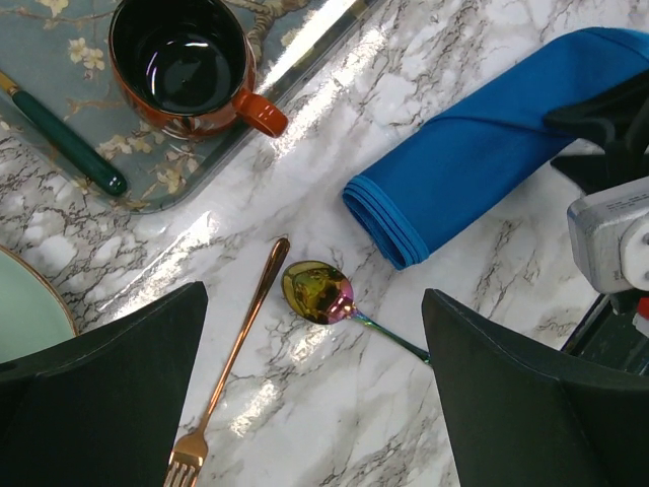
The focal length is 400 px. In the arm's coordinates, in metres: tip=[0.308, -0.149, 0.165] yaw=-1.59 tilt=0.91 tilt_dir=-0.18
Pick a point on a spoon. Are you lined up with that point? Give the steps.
Spoon: pixel (316, 289)
Going straight down, the gripper lands at: (278, 278)
Offset right in the picture ≈ 0.023 m
Offset up in the picture ≈ -0.007 m
Picture right, in the arm's axes = (cos(yaw), sin(yaw)) = (cos(-1.59), sin(-1.59)) = (-0.019, -1.000)
Picture up, in the arm's axes = (-sin(yaw), cos(yaw)) = (1.000, -0.019)
Move = offset right × picture right + offset up × picture up = 0.023 × (-0.019, -1.000) + (-0.007) × (1.000, -0.019) = (-0.007, -0.023) m
New position = tip + move = (0.308, -0.149) + (-0.007, -0.023) = (0.301, -0.172) m
Length of the move = √((-0.007)² + (-0.023)²) = 0.024 m
Lined up (within 0.02 m)? 0.024 ≥ 0.02, so no
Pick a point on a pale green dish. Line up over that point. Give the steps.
Pale green dish: pixel (37, 322)
Going straight down, the gripper lands at: (278, 278)
Offset right in the picture ≈ -0.153 m
Offset up in the picture ≈ -0.025 m
Picture right, in the arm's axes = (cos(yaw), sin(yaw)) = (cos(-1.59), sin(-1.59)) = (-0.019, -1.000)
Picture up, in the arm's axes = (-sin(yaw), cos(yaw)) = (1.000, -0.019)
Move = offset right × picture right + offset up × picture up = -0.153 × (-0.019, -1.000) + (-0.025) × (1.000, -0.019) = (-0.022, 0.153) m
New position = tip + move = (0.308, -0.149) + (-0.022, 0.153) = (0.286, 0.004) m
Length of the move = √((-0.022)² + 0.153²) = 0.155 m
Lined up already (within 0.02 m)? 0.155 ≥ 0.02, so no
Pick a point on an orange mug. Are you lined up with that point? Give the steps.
Orange mug: pixel (181, 53)
Going straight down, the gripper lands at: (278, 278)
Offset right in the picture ≈ -0.065 m
Offset up in the picture ≈ 0.147 m
Picture right, in the arm's axes = (cos(yaw), sin(yaw)) = (cos(-1.59), sin(-1.59)) = (-0.019, -1.000)
Picture up, in the arm's axes = (-sin(yaw), cos(yaw)) = (1.000, -0.019)
Move = offset right × picture right + offset up × picture up = -0.065 × (-0.019, -1.000) + 0.147 × (1.000, -0.019) = (0.148, 0.062) m
New position = tip + move = (0.308, -0.149) + (0.148, 0.062) = (0.456, -0.087) m
Length of the move = √(0.148² + 0.062²) = 0.160 m
Lined up (within 0.02 m)? 0.160 ≥ 0.02, so no
